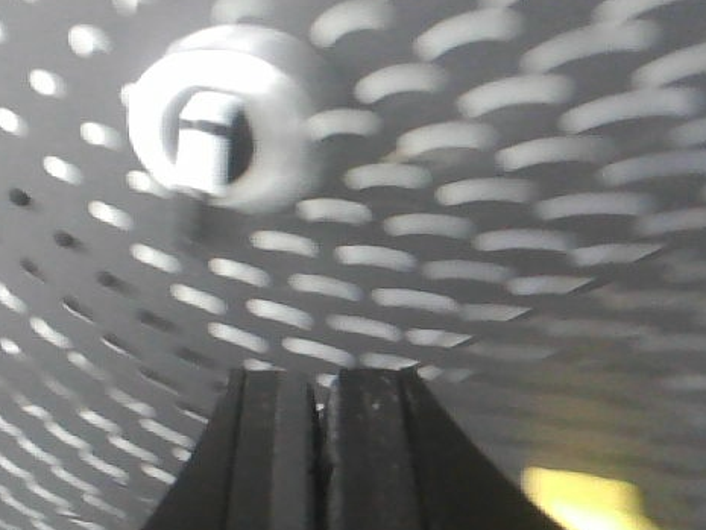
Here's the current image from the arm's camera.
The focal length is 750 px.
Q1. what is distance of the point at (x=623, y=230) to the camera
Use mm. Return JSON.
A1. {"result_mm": 192}

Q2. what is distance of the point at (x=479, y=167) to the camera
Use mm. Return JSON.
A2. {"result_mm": 187}

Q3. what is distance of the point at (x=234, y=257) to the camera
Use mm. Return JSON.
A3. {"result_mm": 216}

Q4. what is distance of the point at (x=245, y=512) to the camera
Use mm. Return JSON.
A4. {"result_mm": 77}

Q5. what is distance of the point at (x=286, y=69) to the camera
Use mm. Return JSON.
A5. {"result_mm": 174}

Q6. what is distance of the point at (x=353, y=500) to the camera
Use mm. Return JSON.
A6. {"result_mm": 77}

